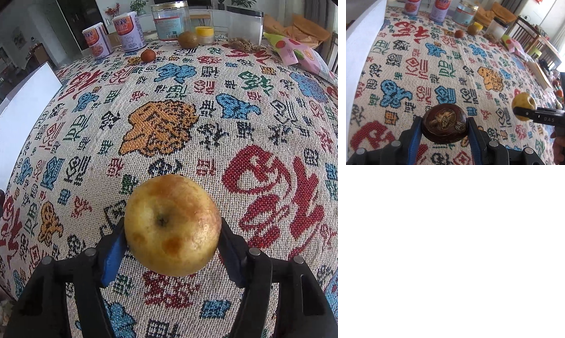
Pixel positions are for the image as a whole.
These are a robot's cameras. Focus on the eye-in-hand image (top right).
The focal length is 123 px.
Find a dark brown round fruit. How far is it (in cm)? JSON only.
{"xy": [444, 129], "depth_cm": 9.9}
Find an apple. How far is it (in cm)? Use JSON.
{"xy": [523, 103], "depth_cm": 23.9}
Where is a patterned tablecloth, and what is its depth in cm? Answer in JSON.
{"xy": [445, 67], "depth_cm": 29.5}
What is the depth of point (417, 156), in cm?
15.7
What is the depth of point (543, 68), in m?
0.774
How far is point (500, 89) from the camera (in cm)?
32.7
